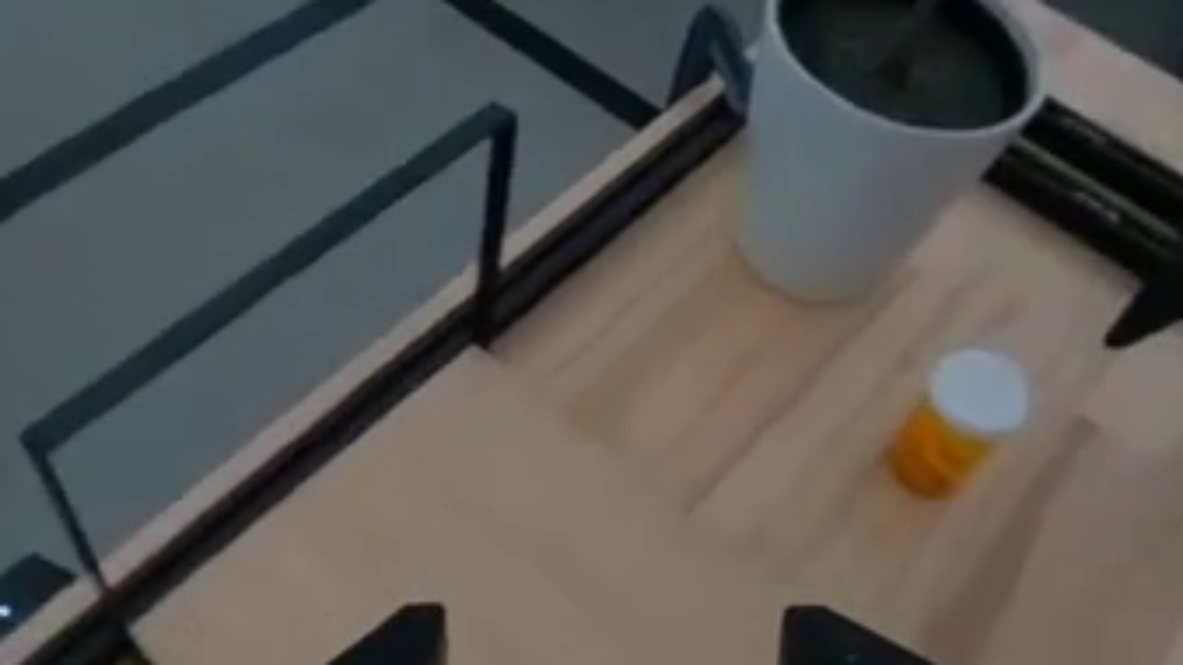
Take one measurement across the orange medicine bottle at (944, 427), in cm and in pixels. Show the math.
Real size ≈ 7.5 cm
Edge pixels: (896, 474), (1013, 363)
Apparent size = √((1013 - 896)² + (474 - 363)²) = 161 px
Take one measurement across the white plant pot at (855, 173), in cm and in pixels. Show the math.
Real size ≈ 12.0 cm
Edge pixels: (764, 27), (948, 204)
Apparent size = √((948 - 764)² + (204 - 27)²) = 255 px
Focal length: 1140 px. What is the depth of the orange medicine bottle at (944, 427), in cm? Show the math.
Depth = focal length × real size / apparent size = 1140 × 7.5 / 161 = 53.1 cm
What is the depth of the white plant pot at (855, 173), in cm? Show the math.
Depth = focal length × real size / apparent size = 1140 × 12.0 / 255 = 53.6 cm
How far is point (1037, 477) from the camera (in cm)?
57.1
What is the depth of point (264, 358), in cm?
158.1
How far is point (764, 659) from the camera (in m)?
0.454
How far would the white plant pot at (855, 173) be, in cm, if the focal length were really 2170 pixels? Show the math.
Depth = focal length × real size / apparent size = 2170 × 12.0 / 255 = 102.1 cm
